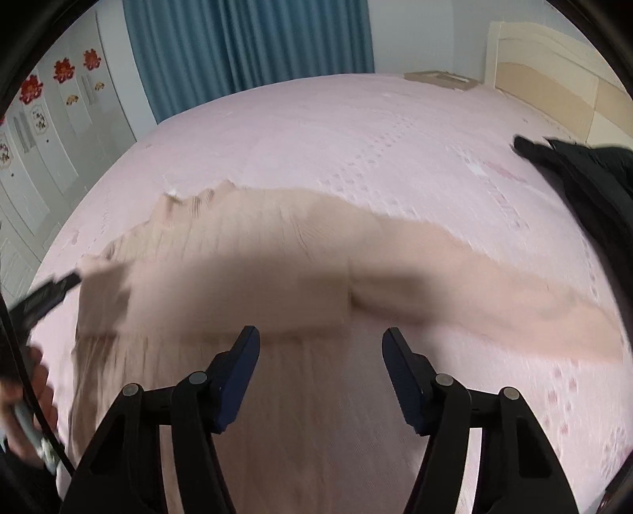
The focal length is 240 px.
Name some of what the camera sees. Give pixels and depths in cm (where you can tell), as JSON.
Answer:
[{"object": "pink bedspread", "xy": [356, 131], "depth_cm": 43.4}, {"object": "beige knit sweater", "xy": [237, 253], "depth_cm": 24.5}, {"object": "headboard", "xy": [554, 79]}, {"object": "black jacket", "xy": [585, 177]}]

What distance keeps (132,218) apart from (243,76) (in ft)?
5.771

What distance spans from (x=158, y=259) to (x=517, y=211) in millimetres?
480

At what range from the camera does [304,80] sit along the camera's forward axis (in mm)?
994

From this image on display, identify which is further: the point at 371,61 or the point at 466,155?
the point at 371,61

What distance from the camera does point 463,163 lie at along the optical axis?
0.331 metres

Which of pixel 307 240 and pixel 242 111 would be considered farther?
pixel 242 111

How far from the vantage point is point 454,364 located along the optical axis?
160 millimetres

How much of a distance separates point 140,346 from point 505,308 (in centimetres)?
35.1

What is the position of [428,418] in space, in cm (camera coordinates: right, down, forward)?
(3.3, 4.6, 6.0)

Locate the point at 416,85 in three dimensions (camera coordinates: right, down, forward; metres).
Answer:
(0.415, -0.799, 0.778)

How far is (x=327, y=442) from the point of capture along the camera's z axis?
137 millimetres

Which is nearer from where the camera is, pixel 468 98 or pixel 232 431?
pixel 232 431

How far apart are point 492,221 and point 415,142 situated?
0.746 feet

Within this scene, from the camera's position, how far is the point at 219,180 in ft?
1.213

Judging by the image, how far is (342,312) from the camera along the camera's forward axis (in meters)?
0.201

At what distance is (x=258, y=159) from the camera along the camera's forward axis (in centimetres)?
39.6

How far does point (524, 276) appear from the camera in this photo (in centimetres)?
19.4
